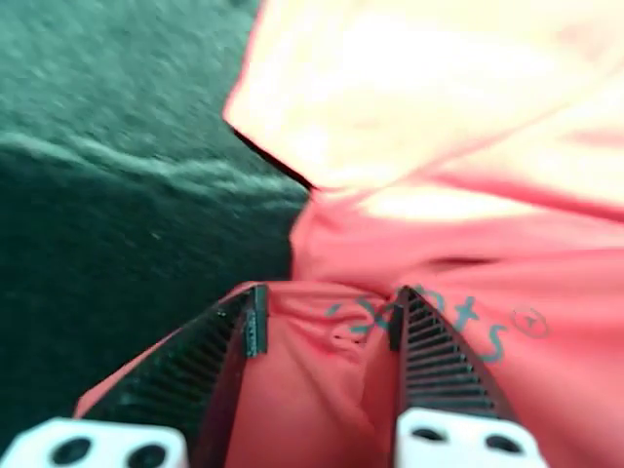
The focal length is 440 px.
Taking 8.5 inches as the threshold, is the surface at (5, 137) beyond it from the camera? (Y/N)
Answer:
N
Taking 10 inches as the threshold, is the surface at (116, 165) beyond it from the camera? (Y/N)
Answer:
N
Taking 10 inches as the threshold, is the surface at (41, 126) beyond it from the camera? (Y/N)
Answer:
N
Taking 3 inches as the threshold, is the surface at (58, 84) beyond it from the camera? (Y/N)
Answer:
Y
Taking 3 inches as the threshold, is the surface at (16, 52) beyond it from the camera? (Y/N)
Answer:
Y
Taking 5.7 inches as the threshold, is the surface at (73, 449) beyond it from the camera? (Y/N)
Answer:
N
